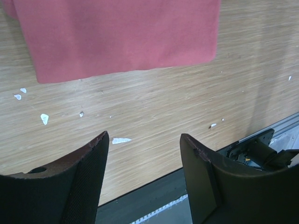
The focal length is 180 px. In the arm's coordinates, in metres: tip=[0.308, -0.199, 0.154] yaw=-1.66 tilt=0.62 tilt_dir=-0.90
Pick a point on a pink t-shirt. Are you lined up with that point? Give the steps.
Pink t-shirt: at (121, 37)
Going straight down, the gripper lands at: (100, 86)
Offset right in the picture ≈ 0.031 m
Offset up in the picture ≈ 0.065 m
Picture right, in the arm's axes = (cos(yaw), sin(yaw)) = (cos(-1.66), sin(-1.66)) = (-0.089, -0.996)
Picture up, in the arm's axes = (-sin(yaw), cos(yaw)) = (0.996, -0.089)
Move = offset right × picture right + offset up × picture up = 0.031 × (-0.089, -0.996) + 0.065 × (0.996, -0.089) = (0.062, -0.037) m
Target = tip + move = (0.308, -0.199) + (0.062, -0.037) = (0.370, -0.236) m
Distance to move = √(0.062² + (-0.037)²) = 0.072 m
Lined up (within 0.02 m)? 0.072 ≥ 0.02, so no
